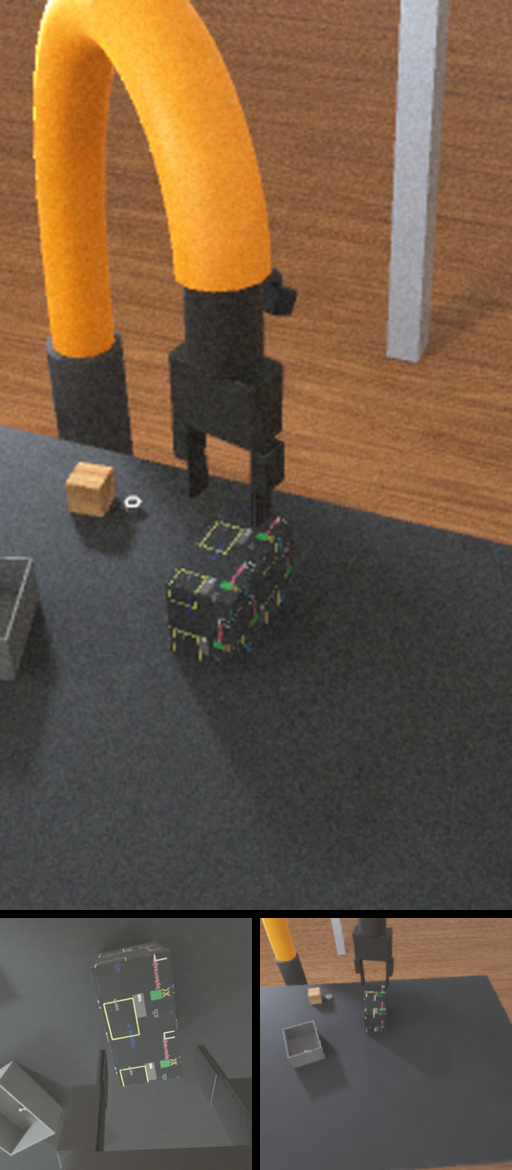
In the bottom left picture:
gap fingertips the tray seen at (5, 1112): 300 mm.
